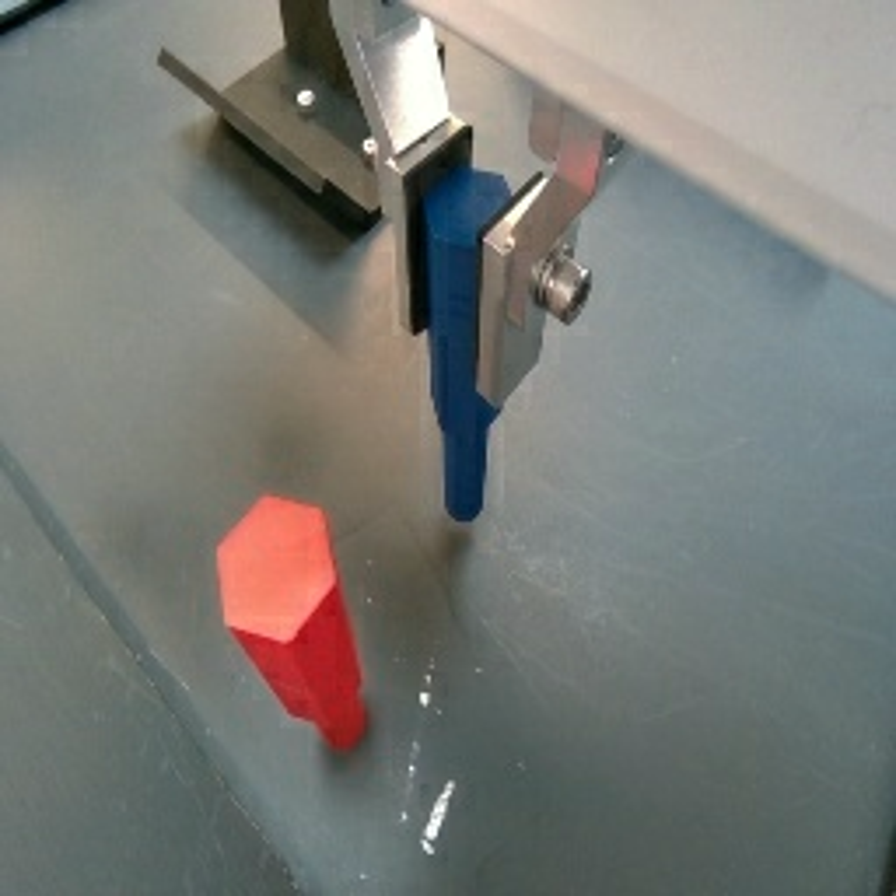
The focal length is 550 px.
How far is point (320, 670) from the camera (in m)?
0.114
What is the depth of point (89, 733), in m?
0.162
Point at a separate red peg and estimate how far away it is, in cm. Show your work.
Pixel: (281, 596)
Opposite edges: (240, 638), (346, 614)
Span in pixels = sqrt((346 - 240)**2 + (638 - 614)**2) = 109 px
Actual span ~ 2.1 cm
Depth = focal length * actual span / span in pixels = 550 * 2.1 / 109 = 10.6 cm
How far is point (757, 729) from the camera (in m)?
0.186
